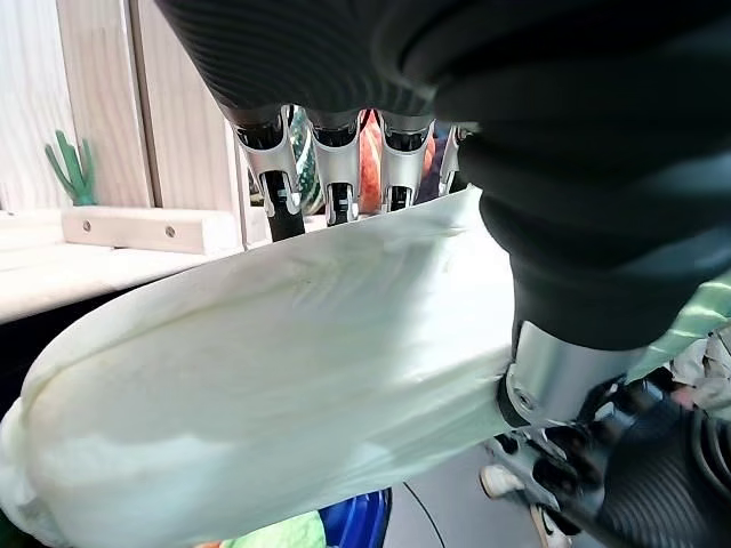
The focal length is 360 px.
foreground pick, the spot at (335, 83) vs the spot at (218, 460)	The spot at (335, 83)
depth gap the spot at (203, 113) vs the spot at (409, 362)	6 inches
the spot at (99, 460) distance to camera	4 inches
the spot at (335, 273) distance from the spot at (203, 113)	9 inches
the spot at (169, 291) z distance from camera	5 inches
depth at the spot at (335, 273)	5 inches
